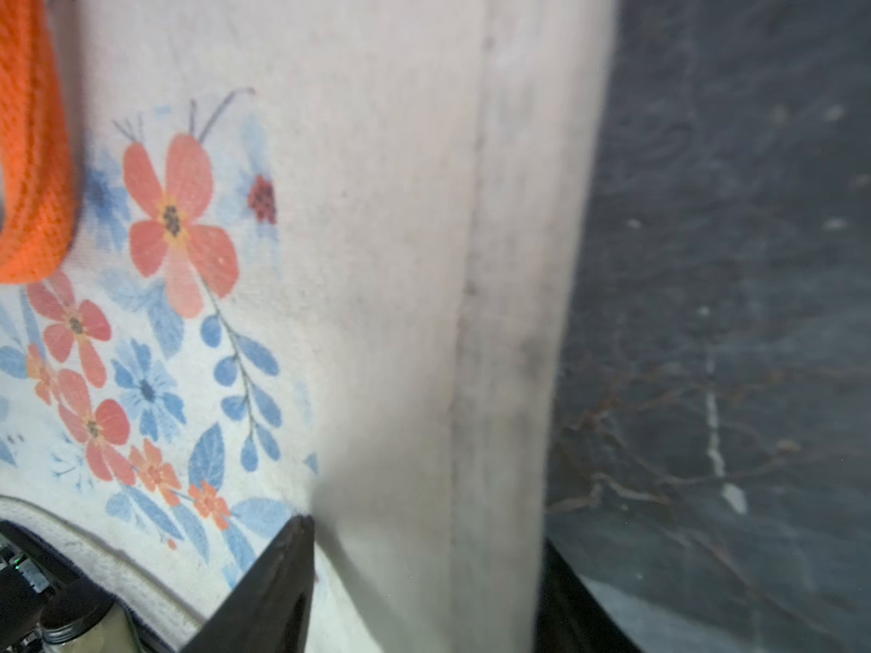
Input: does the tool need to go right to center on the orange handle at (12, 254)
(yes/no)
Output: No
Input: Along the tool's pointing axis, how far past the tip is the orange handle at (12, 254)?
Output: Roughly 3.8 centimeters ahead of the tips.
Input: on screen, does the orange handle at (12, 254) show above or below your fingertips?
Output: The orange handle at (12, 254) appears above the fingertips in the image.
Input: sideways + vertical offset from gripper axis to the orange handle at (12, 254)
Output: The gripper should go 11.5 centimeters left and 5.8 centimeters up.
